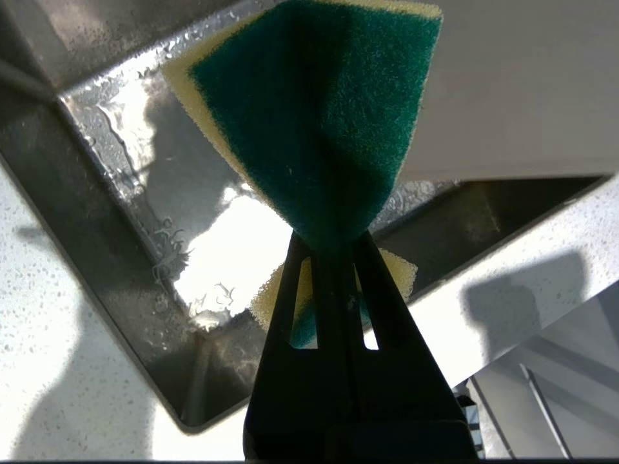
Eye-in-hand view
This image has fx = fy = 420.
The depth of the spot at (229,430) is 37.8 centimetres.
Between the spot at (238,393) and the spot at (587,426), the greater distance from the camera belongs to the spot at (587,426).
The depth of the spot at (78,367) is 34.7 centimetres.
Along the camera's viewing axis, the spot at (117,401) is 35.6 centimetres out.
